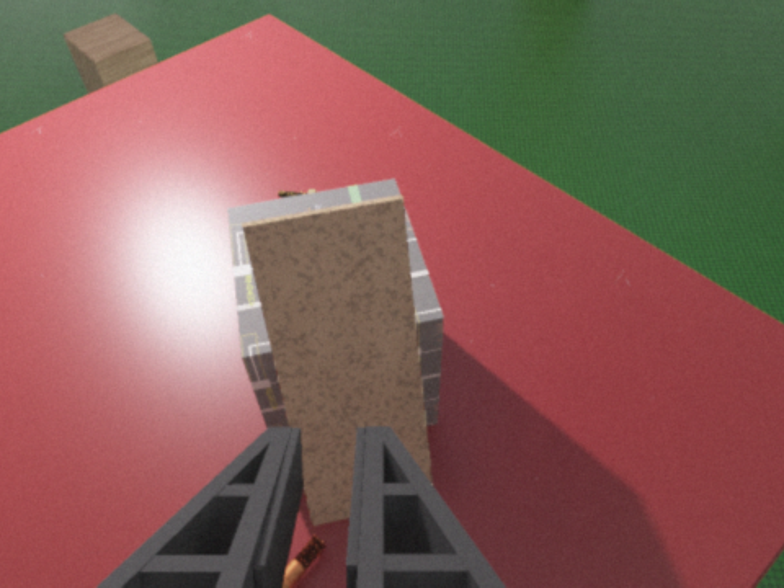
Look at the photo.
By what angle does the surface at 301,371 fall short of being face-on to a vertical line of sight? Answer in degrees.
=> 69
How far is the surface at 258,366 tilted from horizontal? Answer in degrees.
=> 90
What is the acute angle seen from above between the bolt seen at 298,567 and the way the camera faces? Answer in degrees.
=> 40
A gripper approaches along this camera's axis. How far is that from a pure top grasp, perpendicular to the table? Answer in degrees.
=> 40
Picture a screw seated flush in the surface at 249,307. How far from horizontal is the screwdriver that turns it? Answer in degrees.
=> 90
